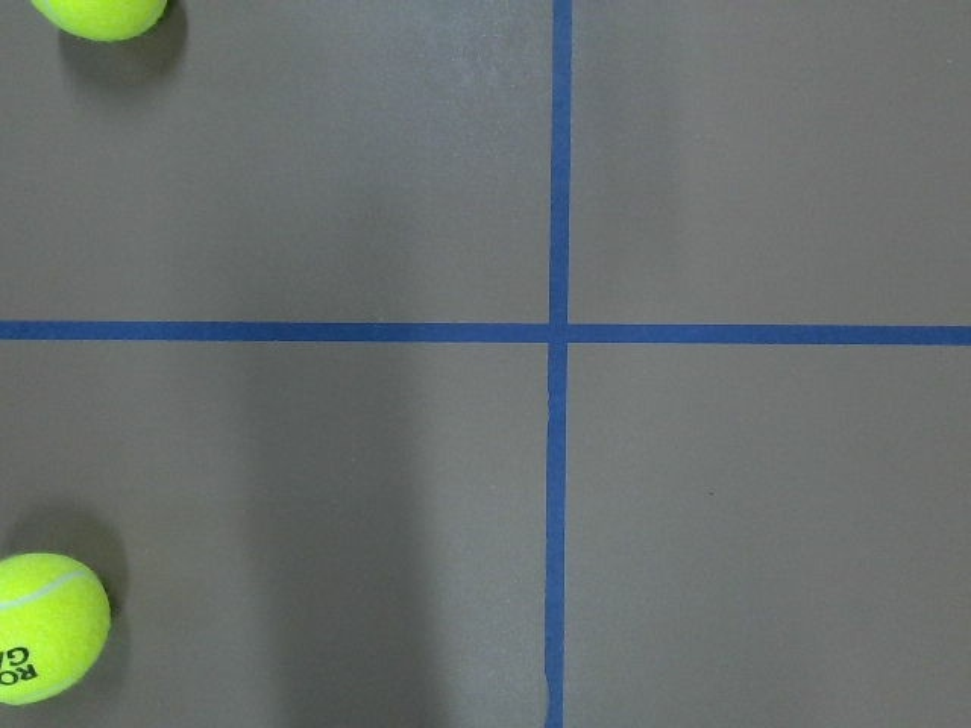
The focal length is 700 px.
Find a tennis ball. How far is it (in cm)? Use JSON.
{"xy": [55, 613], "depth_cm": 32.4}
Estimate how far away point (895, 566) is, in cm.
37.0
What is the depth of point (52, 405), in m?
0.372
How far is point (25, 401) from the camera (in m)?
0.372
